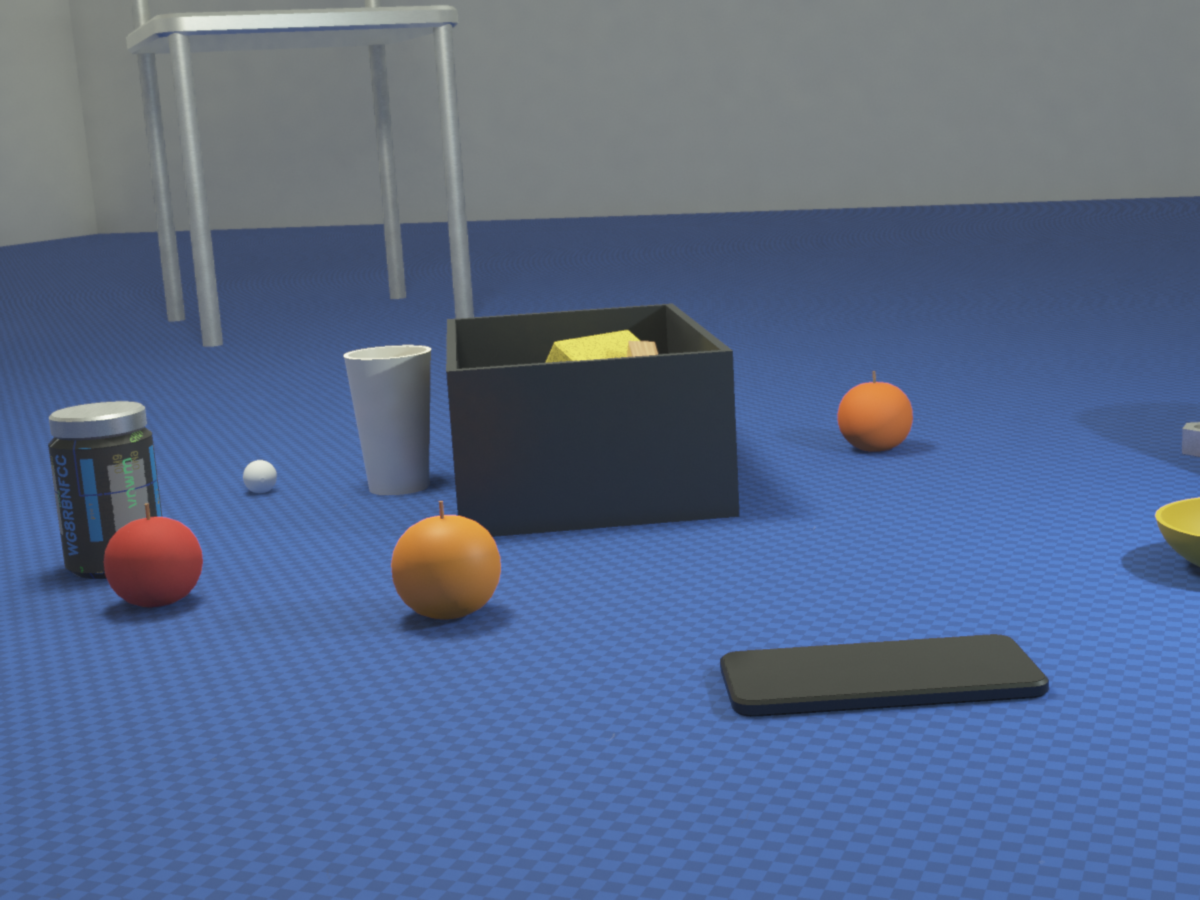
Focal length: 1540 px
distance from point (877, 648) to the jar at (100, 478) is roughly 2 ft
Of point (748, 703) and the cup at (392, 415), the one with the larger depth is the cup at (392, 415).
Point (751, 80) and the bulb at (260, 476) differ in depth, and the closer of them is the bulb at (260, 476).
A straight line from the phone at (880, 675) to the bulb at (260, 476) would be 2 ft long.
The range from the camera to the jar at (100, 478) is 3 ft.
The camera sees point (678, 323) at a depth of 4 ft.
